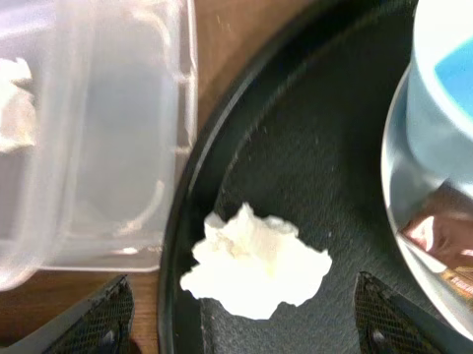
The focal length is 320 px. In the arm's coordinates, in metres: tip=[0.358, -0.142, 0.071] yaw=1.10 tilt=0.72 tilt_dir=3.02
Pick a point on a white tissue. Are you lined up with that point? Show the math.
White tissue: at (259, 269)
Spot straight below the gripper: (273, 277)
Offset right in the picture ≈ -0.007 m
Offset up in the picture ≈ 0.002 m
Picture right, in the arm's axes = (cos(yaw), sin(yaw)) = (cos(1.10), sin(1.10)) = (0.454, 0.891)
Picture up, in the arm's axes = (-sin(yaw), cos(yaw)) = (-0.891, 0.454)
Move = offset right × picture right + offset up × picture up = -0.007 × (0.454, 0.891) + 0.002 × (-0.891, 0.454) = (-0.005, -0.005) m
New position = tip + move = (0.358, -0.142) + (-0.005, -0.005) = (0.353, -0.147) m
Distance to move = √((-0.005)² + (-0.005)²) = 0.007 m
Lined up (within 0.02 m)? 0.007 < 0.02, so yes
